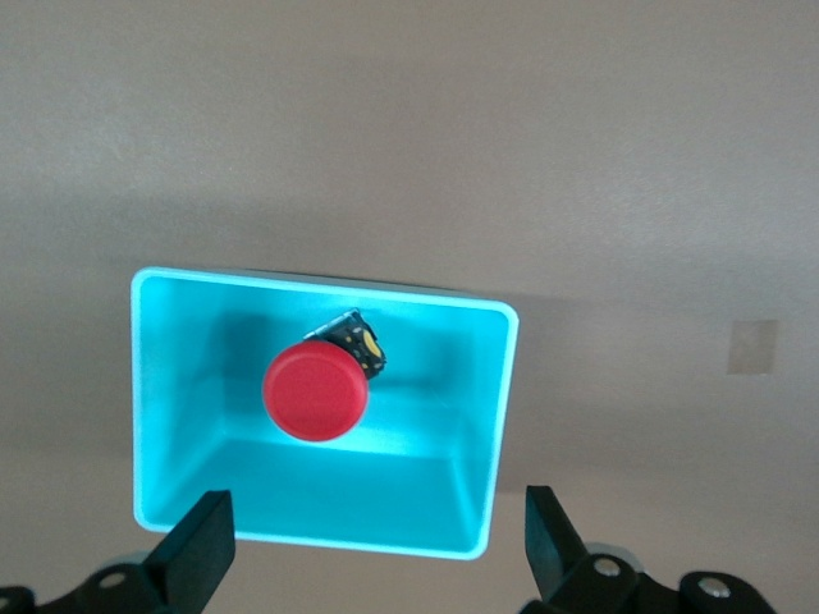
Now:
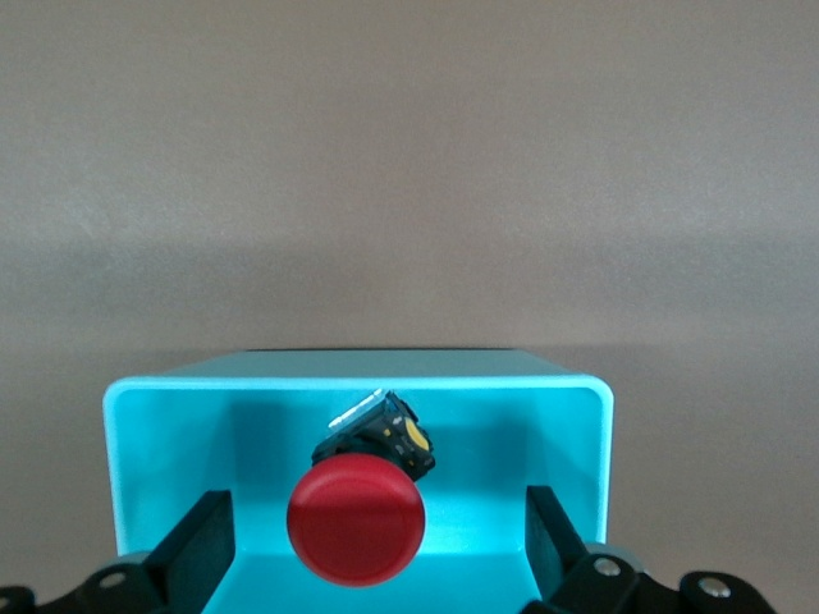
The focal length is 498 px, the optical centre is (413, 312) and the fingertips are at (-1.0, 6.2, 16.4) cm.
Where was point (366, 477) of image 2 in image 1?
[325, 359]
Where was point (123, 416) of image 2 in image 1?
[145, 300]
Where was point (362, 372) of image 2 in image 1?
[336, 283]
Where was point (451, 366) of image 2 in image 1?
[403, 292]
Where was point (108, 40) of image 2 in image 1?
out of view
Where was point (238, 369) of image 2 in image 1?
[237, 273]
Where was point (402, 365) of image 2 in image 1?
[368, 284]
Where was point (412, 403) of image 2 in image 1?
[373, 325]
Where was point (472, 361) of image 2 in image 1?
[423, 292]
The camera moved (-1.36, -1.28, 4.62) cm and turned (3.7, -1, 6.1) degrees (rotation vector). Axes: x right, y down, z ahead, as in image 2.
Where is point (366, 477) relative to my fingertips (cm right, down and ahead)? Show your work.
In image 1: (325, 359)
Lens distortion: small
With the camera's turn undone = (325, 359) rotated by (-3.7, 1, -6.1) degrees = (340, 400)
Disparity in y = 400 - 477 = -77 px
Pixels from centre = 400 - 312 = 88 px
Depth = (focal length * move down - pixels from centre * move ahead) / disparity = (498 * (-1.28) - 88 * 4.62) / (-77) = (-637.44 - 406.56) / (-77) = -1044 / (-77) = 13.6 cm
Right of the camera = (x - centre x) * depth / focal length = (366 - 413) * 13.6 / 498 = -1.3 cm
Down from the camera = (y - centre y) * depth / focal length = (477 - 312) * 13.6 / 498 = 4.5 cm
Offset = (right, down, depth) - fingertips = (-1.3, 4.5, 13.6) - (-1.0, 6.2, 16.4) = (-0.3, -1.7, -2.8) cm
Between the fingers? no
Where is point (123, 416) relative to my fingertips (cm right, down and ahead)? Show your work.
In image 1: (145, 300)
Lens distortion: small
With the camera's turn undone = (145, 300) rotated by (-3.7, 1, -6.1) degrees = (157, 360)
Disparity in y = 360 - 416 = -56 px
Pixels from centre = 360 - 312 = 48 px
Depth = (focal length * move down - pixels from centre * move ahead) / disparity = (498 * (-1.28) - 48 * 4.62) / (-56) = (-637.44 - 221.76) / (-56) = -859.2 / (-56) = 15.3 cm
Right of the camera = (x - centre x) * depth / focal length = (123 - 413) * 15.3 / 498 = -8.9 cm
Down from the camera = (y - centre y) * depth / focal length = (416 - 312) * 15.3 / 498 = 3.2 cm
Offset = (right, down, depth) - fingertips = (-8.9, 3.2, 15.3) - (-1.0, 6.2, 16.4) = (-7.9, -3.0, -1.1) cm
Between the fingers? no
